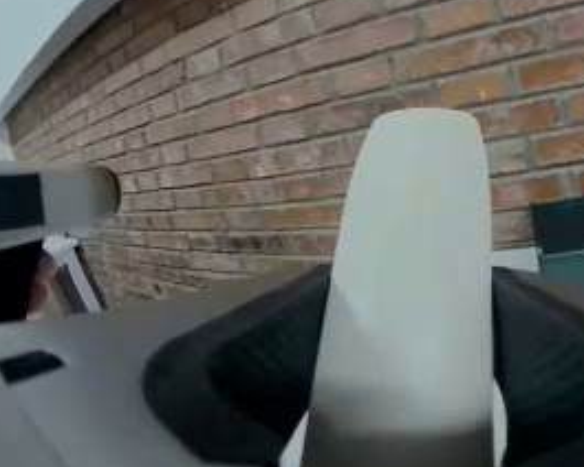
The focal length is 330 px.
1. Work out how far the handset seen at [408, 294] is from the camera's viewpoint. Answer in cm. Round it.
Around 9 cm
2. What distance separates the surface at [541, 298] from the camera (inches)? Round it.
Around 3 in
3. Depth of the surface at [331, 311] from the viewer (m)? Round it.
Around 0.10 m
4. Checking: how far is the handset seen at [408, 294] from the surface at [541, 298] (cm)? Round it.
Around 3 cm
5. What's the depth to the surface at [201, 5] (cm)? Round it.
Around 63 cm
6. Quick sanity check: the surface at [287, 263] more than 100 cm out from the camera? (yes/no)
No
